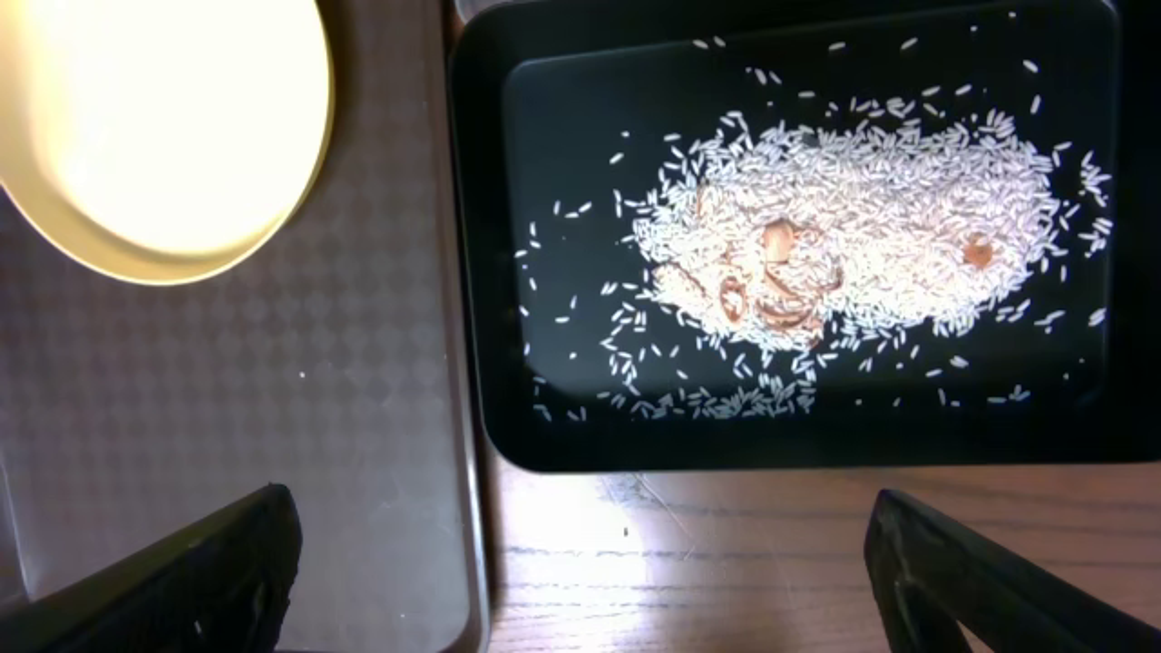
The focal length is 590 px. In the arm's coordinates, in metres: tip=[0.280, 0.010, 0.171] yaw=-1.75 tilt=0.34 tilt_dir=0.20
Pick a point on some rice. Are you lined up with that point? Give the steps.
Rice: pixel (853, 200)
Spot straight below the gripper: (629, 356)
Error right in the picture ~ 0.095 m
Error up in the picture ~ 0.070 m
Picture right, in the arm's axes = (cos(yaw), sin(yaw)) = (cos(-1.75), sin(-1.75)) = (-0.178, -0.984)
Picture up, in the arm's axes = (-sin(yaw), cos(yaw)) = (0.984, -0.178)
Move = error right * picture right + error up * picture up = 0.095 * (-0.178, -0.984) + 0.070 * (0.984, -0.178) = (0.052, -0.106) m
Goal = tip + move = (0.280, 0.010) + (0.052, -0.106) = (0.332, -0.096) m
Length of the move = sqrt(0.052**2 + (-0.106)**2) = 0.118 m
Lined up (within 0.02 m)? 0.118 >= 0.02, so no
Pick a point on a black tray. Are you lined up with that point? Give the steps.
Black tray: pixel (490, 216)
Spot straight below the gripper: (629, 356)
Error right in the picture ~ -0.061 m
Error up in the picture ~ 0.064 m
Picture right, in the arm's axes = (cos(yaw), sin(yaw)) = (cos(-1.75), sin(-1.75)) = (-0.178, -0.984)
Picture up, in the arm's axes = (-sin(yaw), cos(yaw)) = (0.984, -0.178)
Move = error right * picture right + error up * picture up = -0.061 * (-0.178, -0.984) + 0.064 * (0.984, -0.178) = (0.074, 0.049) m
Goal = tip + move = (0.280, 0.010) + (0.074, 0.049) = (0.354, 0.059) m
Length of the move = sqrt(0.074**2 + 0.049**2) = 0.089 m
Lined up (within 0.02 m)? 0.089 >= 0.02, so no
